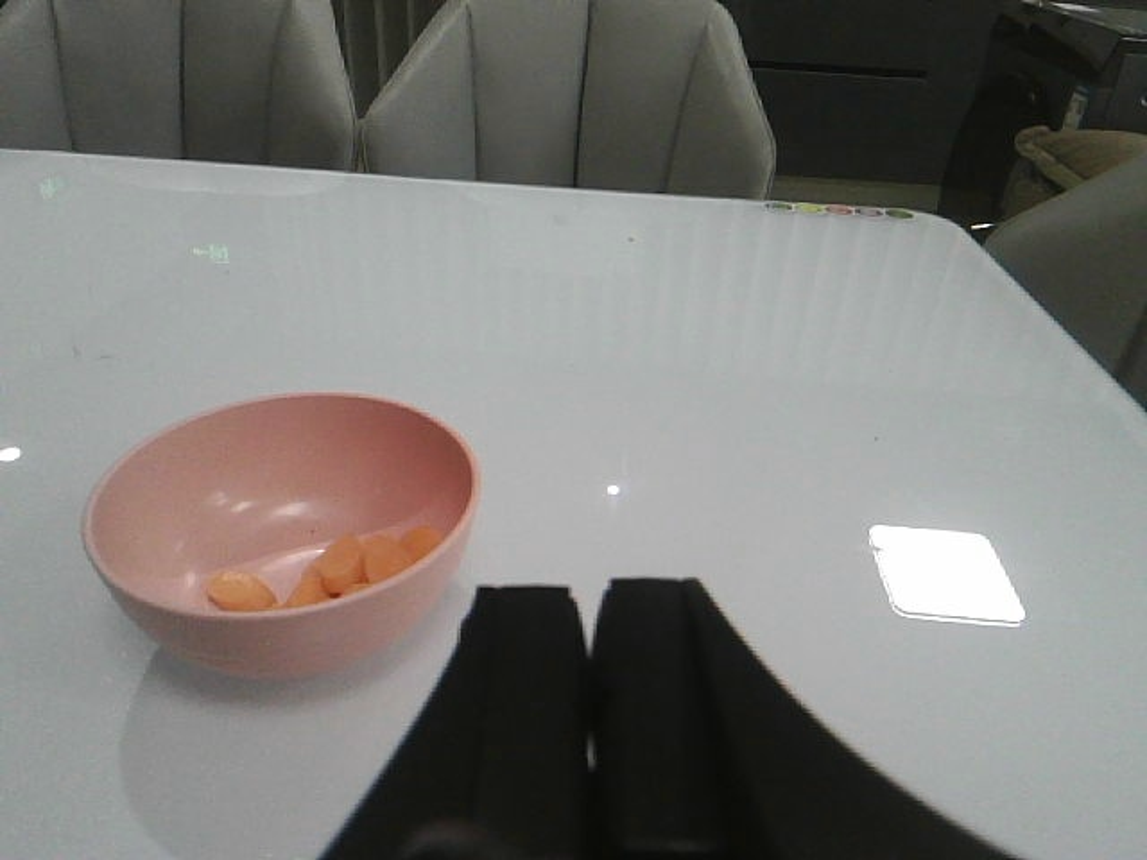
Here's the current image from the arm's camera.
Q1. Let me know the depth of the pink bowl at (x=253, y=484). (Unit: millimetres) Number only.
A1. 370

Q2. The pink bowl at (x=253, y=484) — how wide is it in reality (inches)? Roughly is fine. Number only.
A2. 5

